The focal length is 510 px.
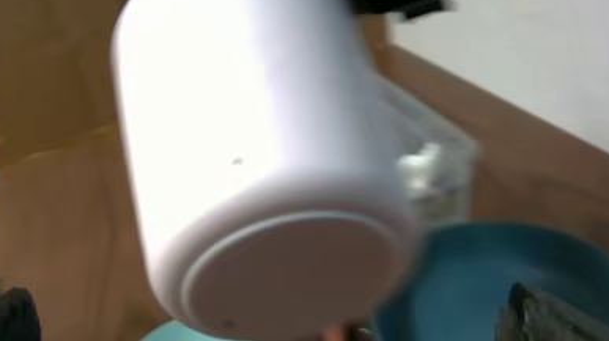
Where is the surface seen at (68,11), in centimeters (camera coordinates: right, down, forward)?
(-39.0, -26.3, 80.0)

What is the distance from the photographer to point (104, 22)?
829 mm

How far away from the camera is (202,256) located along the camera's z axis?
0.105 meters

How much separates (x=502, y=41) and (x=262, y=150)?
71.5cm

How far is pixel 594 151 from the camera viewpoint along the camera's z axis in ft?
2.080

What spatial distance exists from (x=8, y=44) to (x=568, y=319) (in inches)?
36.13

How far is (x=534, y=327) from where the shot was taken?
0.089m

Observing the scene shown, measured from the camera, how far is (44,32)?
803 mm

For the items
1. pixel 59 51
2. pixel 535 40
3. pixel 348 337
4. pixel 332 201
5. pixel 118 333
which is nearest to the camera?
pixel 332 201

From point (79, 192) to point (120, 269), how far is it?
0.771ft

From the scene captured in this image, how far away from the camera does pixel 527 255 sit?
0.471 meters

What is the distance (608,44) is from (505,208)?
0.209 metres

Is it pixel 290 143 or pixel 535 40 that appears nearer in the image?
pixel 290 143

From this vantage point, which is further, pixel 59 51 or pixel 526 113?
pixel 59 51

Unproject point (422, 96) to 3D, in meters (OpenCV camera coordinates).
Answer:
(0.187, -0.119, 0.833)

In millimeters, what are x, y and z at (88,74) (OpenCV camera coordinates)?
(-381, -169, 865)

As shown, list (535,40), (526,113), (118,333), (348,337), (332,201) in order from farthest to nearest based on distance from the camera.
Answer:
(526,113), (535,40), (118,333), (348,337), (332,201)

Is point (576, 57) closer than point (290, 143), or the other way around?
point (290, 143)

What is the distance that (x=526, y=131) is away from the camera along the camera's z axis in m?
0.696

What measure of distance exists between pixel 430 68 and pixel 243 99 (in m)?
0.863

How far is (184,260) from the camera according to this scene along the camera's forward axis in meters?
0.106

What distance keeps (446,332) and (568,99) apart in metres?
0.367

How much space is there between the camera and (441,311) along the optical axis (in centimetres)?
46.8
